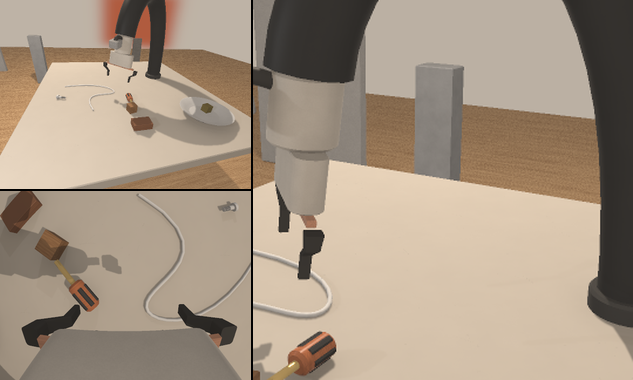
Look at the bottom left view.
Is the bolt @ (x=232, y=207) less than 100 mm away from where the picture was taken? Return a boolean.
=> false
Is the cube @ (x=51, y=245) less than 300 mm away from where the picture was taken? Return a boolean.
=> true
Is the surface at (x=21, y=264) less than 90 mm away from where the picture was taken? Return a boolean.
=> false
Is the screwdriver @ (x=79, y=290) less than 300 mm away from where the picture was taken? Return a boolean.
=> true
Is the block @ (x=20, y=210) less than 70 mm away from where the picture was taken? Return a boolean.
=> false
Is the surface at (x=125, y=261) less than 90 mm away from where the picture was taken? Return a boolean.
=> false
